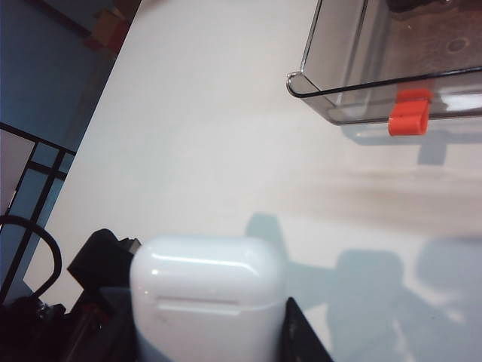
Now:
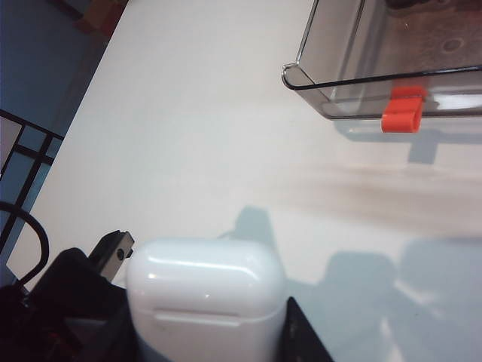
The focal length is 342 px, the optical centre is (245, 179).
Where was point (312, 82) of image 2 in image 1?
[317, 89]
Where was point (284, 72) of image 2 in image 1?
[288, 80]
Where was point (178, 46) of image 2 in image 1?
[184, 58]
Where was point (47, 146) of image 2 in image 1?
[60, 162]
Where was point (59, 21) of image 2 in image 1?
[68, 39]
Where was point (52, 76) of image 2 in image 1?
[62, 93]
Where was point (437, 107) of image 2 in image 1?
[444, 108]
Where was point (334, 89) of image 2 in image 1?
[340, 94]
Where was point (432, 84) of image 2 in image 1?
[437, 85]
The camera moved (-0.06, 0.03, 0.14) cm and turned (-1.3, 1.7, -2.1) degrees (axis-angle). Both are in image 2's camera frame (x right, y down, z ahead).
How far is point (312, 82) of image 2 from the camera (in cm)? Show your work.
Same point in image 1: (317, 89)
Lens distortion: small
Corrected for the turn = (317, 89) rotated by (1.3, -1.7, 2.1) degrees = (310, 84)
Shift in x = 310 - 312 = -2 px, too small to triangulate
Estimated depth ~ 20.1 cm
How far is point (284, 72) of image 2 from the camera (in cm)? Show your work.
Same point in image 1: (288, 80)
Lens distortion: small
Corrected for the turn = (288, 80) rotated by (1.3, -1.7, 2.1) degrees = (282, 73)
Shift in x = 282 - 284 = -2 px, too small to triangulate
Estimated depth ~ 19.5 cm
